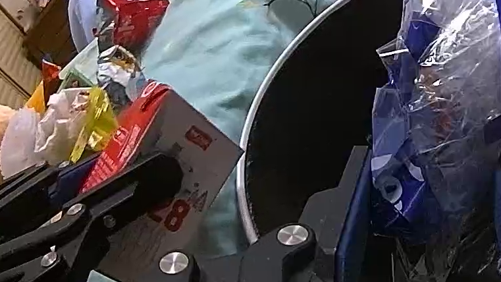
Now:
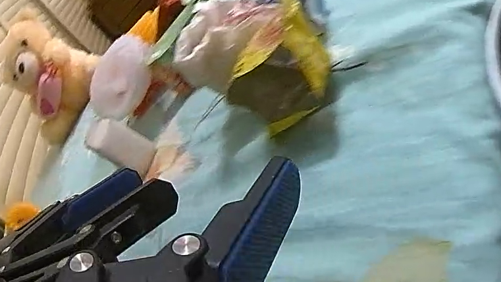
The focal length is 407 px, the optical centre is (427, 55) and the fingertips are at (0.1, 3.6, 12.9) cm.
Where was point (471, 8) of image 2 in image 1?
[228, 102]
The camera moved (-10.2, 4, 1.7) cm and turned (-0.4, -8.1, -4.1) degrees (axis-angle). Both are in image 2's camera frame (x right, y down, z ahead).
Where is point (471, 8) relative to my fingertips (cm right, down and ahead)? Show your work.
Match in image 1: (228, 102)
Lens distortion: too large to triangulate
Depth by eye ≈ 20.1 cm
Right of the camera = (x − centre x) × depth / focal length = (471 − 427) × 20.1 / 407 = 2.2 cm
Down from the camera = (y − centre y) × depth / focal length = (8 − 55) × 20.1 / 407 = -2.3 cm
From the fingertips = (right, down, depth) − fingertips = (2.2, -2.3, 20.1) − (0.1, 3.6, 12.9) = (2.1, -5.9, 7.2) cm
Is that point where the fingertips would close? no
